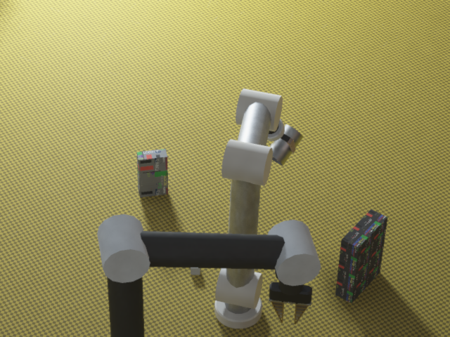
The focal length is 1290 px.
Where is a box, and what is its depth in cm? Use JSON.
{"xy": [361, 255], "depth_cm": 366.2}
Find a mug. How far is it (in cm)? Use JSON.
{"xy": [283, 147], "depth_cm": 392.3}
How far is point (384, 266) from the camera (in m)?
3.88
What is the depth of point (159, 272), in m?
3.85
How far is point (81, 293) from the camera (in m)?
3.78
